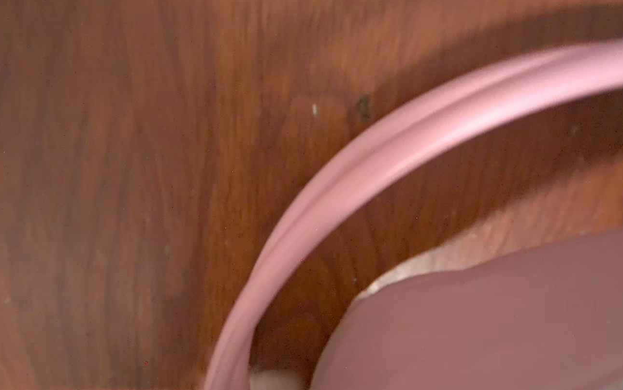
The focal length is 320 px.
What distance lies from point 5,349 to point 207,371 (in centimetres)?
6.1

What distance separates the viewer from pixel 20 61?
0.072m

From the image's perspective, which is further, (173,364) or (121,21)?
(173,364)

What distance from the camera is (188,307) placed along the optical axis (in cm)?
9.1

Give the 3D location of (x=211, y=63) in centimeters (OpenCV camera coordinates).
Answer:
(-2.4, -2.8, 7.8)

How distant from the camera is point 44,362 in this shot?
89 mm

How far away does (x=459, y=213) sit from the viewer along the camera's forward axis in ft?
0.312

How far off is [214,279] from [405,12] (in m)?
0.080

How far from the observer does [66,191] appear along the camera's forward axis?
0.080 meters

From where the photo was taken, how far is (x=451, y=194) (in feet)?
0.306

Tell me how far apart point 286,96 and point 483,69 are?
0.159 feet

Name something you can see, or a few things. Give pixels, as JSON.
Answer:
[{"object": "inner strap", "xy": [536, 322]}, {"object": "wire hoops", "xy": [334, 181]}]

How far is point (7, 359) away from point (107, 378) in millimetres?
29

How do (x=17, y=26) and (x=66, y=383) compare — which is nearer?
(x=17, y=26)

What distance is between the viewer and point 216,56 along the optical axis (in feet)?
0.254

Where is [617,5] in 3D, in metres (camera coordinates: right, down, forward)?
(0.073, -0.042, 0.087)

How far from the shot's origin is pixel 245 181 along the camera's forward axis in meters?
0.085
